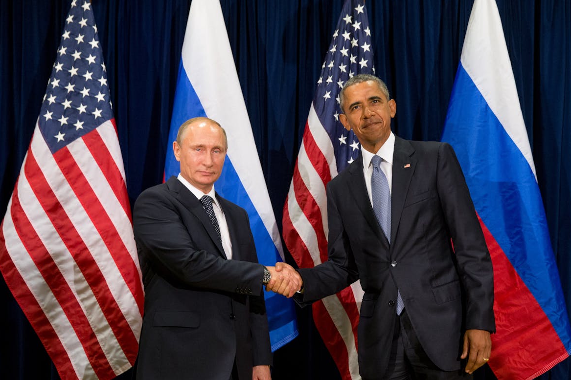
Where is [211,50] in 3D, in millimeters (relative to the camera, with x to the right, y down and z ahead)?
(-409, -770, 3192)

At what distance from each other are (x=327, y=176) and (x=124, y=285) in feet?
3.96

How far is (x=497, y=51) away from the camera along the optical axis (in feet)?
10.4

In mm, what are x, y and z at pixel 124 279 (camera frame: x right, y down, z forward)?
(-811, 451, 2932)

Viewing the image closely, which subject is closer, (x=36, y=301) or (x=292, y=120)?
(x=36, y=301)

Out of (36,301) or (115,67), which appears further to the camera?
(115,67)

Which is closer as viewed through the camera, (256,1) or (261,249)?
(261,249)

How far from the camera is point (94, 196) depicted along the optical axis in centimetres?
300

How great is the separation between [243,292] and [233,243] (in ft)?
0.82

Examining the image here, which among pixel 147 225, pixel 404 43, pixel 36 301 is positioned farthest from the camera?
pixel 404 43

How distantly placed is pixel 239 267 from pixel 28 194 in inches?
54.1

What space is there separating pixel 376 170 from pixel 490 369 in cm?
183

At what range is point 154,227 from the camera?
2274mm

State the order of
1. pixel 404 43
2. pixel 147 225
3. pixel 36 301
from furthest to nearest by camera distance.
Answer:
1. pixel 404 43
2. pixel 36 301
3. pixel 147 225

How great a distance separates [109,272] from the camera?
293cm

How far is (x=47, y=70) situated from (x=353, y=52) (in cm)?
192

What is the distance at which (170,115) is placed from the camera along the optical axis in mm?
3671

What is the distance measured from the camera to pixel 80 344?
293 centimetres

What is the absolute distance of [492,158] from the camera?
3072mm

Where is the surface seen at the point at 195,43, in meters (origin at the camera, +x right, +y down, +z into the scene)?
(-0.50, -0.81, 3.21)

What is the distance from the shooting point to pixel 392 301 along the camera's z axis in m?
2.26

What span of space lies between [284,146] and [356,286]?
103 centimetres

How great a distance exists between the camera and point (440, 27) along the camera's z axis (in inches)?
147
